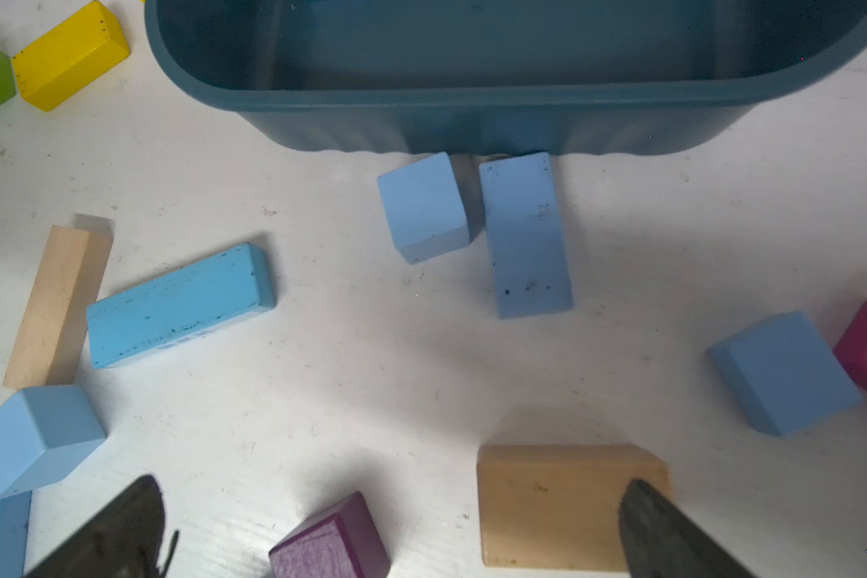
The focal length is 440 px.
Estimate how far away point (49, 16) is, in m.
0.27
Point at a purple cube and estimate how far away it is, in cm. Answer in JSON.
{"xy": [328, 562], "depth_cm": 14.9}
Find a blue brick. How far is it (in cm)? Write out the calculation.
Location: (216, 291)
Edge pixels: (89, 339), (268, 272)
Size in pixels = √((268 − 89)² + (339 − 272)²) = 191 px
Actual size ≈ 8.9 cm
Distance = focal length × actual size / size in pixels = 440 × 8.9 / 191 = 20.5 cm
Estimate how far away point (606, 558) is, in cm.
13.4
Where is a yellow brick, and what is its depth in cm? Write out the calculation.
Location: (82, 48)
Edge pixels: (20, 91), (118, 23)
Size in pixels = √((118 − 20)² + (91 − 23)²) = 119 px
Actual size ≈ 6.4 cm
Distance = focal length × actual size / size in pixels = 440 × 6.4 / 119 = 23.7 cm
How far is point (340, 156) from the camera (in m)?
0.21
